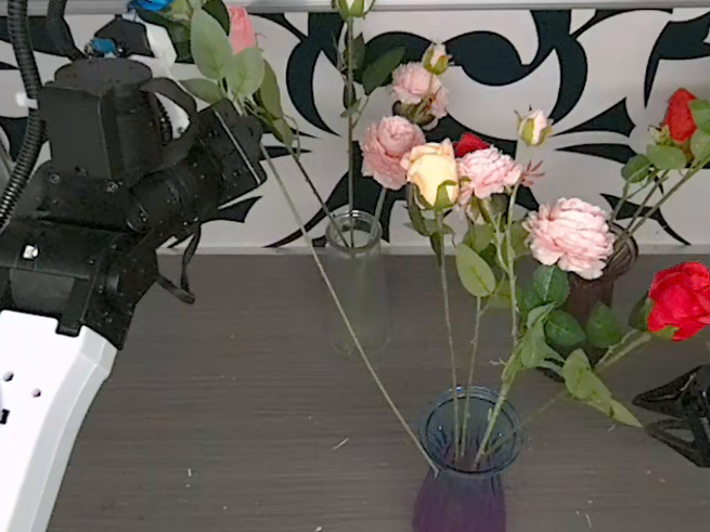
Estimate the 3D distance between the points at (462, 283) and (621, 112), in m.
0.486
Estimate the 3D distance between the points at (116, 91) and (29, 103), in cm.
5.0
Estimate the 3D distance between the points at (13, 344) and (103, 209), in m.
0.100
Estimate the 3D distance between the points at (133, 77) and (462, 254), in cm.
35.7
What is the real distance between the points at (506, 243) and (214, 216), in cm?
62.1
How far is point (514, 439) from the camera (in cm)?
78.5
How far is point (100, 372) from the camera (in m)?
0.476
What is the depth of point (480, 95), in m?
1.076
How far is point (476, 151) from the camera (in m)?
0.735
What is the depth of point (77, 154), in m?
0.486
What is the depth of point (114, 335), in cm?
48.3
